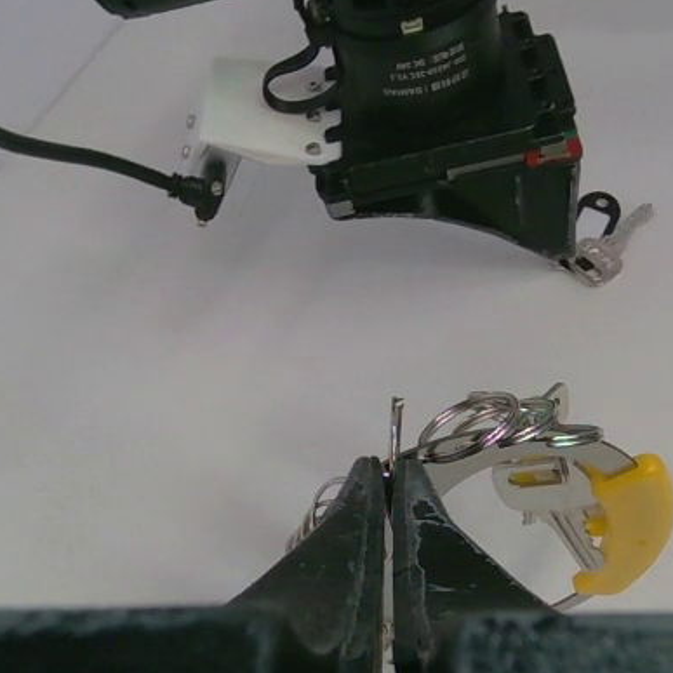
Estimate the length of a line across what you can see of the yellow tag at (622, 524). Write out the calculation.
Real span: about 2.1 cm
Edge pixels: (590, 523), (671, 528)
Span in pixels = sqrt((671 - 590)^2 + (528 - 523)^2) = 81 px
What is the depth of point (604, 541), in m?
0.192
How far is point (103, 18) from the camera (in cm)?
62.3
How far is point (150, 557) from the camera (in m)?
0.370
